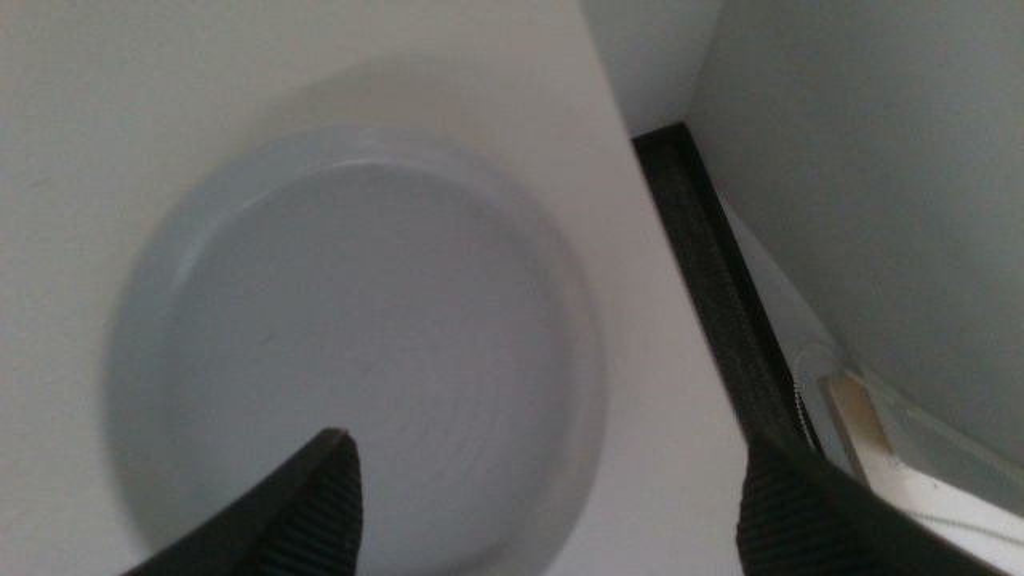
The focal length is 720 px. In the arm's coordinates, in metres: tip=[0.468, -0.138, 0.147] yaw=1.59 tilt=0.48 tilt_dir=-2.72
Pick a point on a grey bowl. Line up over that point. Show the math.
Grey bowl: at (354, 335)
Where the gripper would land: (610, 407)
Gap right in the image ≈ -0.097 m
Gap up in the image ≈ 0.026 m
Image right, in the arm's axes = (cos(yaw), sin(yaw)) = (cos(1.59), sin(1.59)) = (-0.019, 1.000)
Image up, in the arm's axes = (-sin(yaw), cos(yaw)) = (-1.000, -0.019)
Move = gap right × image right + gap up × image up = -0.097 × (-0.019, 1.000) + 0.026 × (-1.000, -0.019) = (-0.024, -0.097) m
Target = tip + move = (0.468, -0.138) + (-0.024, -0.097) = (0.444, -0.235) m
Distance to move = √((-0.024)² + (-0.097)²) = 0.100 m
Already lined up (within 0.02 m)? 0.100 ≥ 0.02, so no
